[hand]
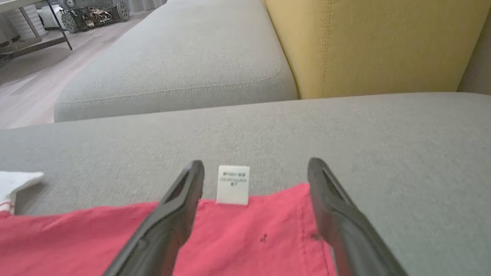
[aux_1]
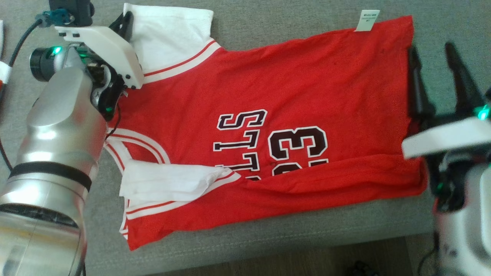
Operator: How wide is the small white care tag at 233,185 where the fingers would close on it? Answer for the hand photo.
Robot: ~2.6 centimetres
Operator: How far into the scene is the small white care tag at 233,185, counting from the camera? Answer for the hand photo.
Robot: ~21.3 centimetres
